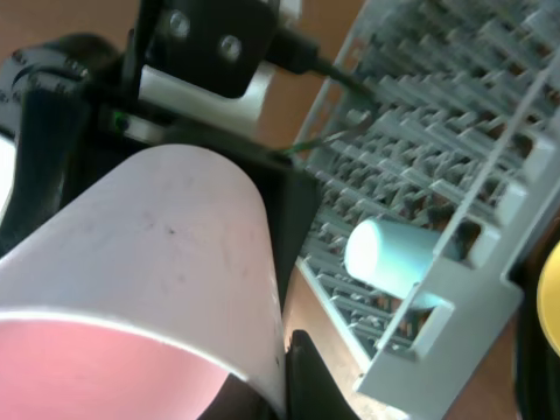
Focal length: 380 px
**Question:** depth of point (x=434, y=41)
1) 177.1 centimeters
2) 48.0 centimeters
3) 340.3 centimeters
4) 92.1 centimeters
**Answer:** 2

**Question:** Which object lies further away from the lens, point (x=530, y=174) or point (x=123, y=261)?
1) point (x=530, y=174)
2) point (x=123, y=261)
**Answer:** 1

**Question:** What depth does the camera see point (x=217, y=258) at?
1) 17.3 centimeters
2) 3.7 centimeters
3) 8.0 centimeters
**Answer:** 3

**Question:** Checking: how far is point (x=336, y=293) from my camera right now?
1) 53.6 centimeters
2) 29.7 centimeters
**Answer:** 1

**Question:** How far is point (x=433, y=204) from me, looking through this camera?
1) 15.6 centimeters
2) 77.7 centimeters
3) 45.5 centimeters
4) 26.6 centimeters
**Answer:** 3

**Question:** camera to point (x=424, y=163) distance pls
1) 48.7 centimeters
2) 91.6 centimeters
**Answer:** 1

